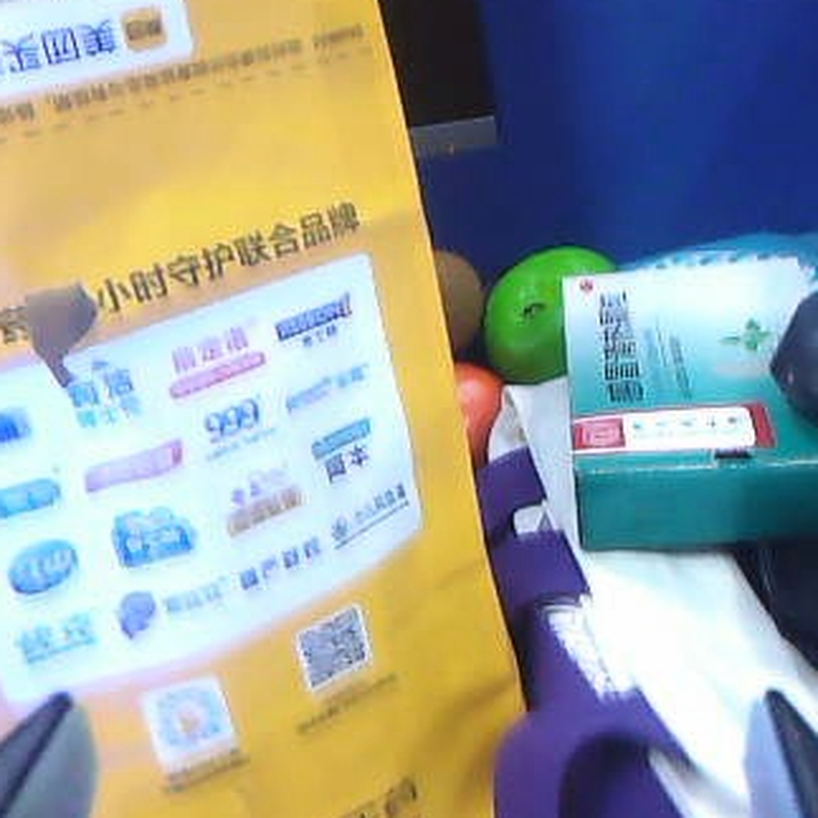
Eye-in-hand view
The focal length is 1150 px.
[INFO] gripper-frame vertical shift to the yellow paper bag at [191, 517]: down 124mm
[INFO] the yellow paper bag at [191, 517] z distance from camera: 289mm
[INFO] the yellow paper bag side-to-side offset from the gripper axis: left 79mm
